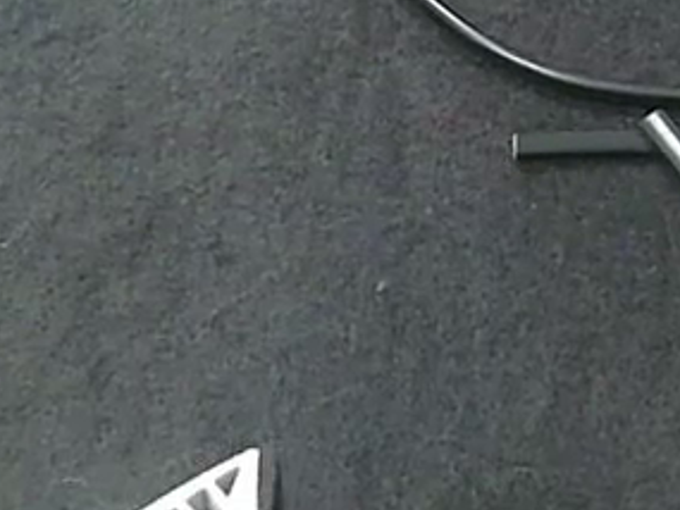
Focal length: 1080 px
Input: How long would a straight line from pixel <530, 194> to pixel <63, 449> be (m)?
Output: 0.101 m.
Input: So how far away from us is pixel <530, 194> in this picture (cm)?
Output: 20.9 cm.
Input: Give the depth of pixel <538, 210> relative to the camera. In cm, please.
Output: 20.7 cm.
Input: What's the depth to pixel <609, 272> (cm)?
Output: 19.9 cm.
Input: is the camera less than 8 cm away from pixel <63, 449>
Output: No.
